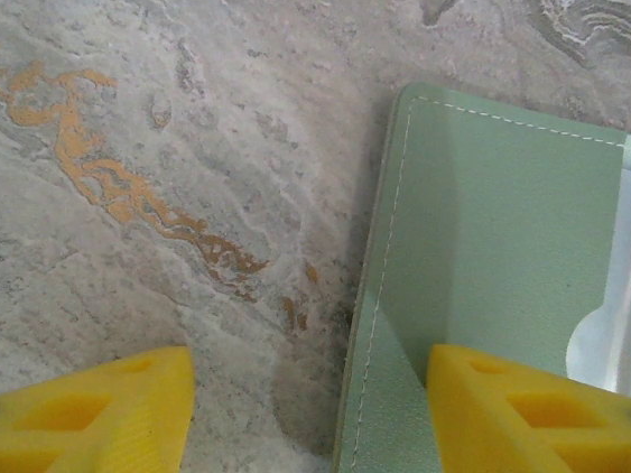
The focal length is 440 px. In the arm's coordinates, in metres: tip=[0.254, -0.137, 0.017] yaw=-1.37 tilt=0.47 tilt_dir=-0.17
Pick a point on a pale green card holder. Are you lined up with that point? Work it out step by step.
Pale green card holder: pixel (491, 240)
Spot straight below the gripper: (305, 361)
Gap right in the image ≈ 0.041 m
Gap up in the image ≈ 0.026 m
Image right, in the arm's axes = (cos(yaw), sin(yaw)) = (cos(-1.37), sin(-1.37)) = (0.199, -0.980)
Image up, in the arm's axes = (-sin(yaw), cos(yaw)) = (0.980, 0.199)
Move = gap right × image right + gap up × image up = 0.041 × (0.199, -0.980) + 0.026 × (0.980, 0.199) = (0.034, -0.035) m
Target = tip + move = (0.254, -0.137) + (0.034, -0.035) = (0.288, -0.172) m
Distance to move = √(0.034² + (-0.035)²) = 0.049 m
Lined up (within 0.02 m)? 0.049 ≥ 0.02, so no
